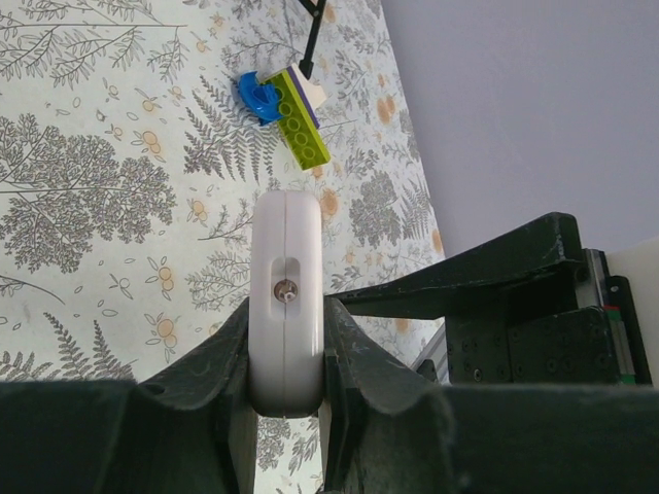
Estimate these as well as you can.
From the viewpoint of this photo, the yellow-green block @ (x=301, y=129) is 43 cm away.
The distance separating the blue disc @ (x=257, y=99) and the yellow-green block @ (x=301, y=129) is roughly 5 cm.
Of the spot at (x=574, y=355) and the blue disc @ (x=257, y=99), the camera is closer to the spot at (x=574, y=355).
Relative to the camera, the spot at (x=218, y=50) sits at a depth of 38 cm.
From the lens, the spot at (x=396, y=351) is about 57 cm away.
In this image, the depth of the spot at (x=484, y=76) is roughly 71 cm.
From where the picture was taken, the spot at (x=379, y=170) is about 62 cm away.
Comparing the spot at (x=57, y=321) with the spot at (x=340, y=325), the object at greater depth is the spot at (x=57, y=321).
